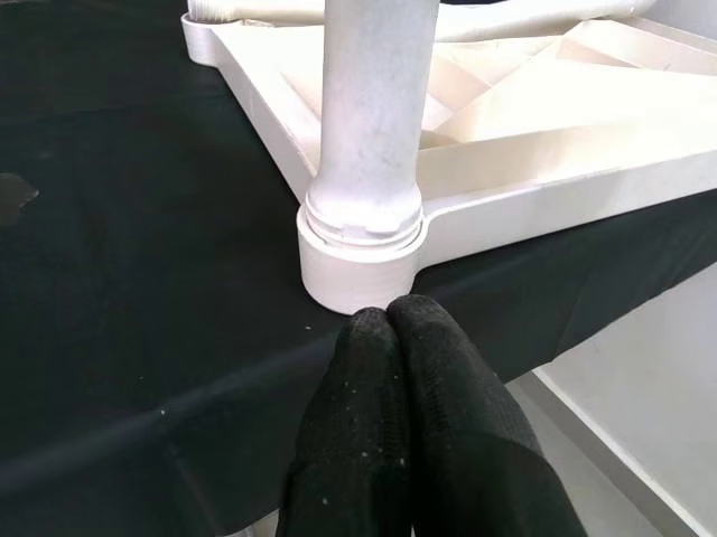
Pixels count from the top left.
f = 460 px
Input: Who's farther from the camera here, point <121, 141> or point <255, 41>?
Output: point <255, 41>
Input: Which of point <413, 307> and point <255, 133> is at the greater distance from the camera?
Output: point <255, 133>
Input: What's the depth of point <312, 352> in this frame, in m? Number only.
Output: 0.205
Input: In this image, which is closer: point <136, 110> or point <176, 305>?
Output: point <176, 305>
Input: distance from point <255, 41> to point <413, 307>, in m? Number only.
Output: 0.351
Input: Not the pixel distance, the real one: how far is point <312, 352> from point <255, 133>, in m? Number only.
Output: 0.199
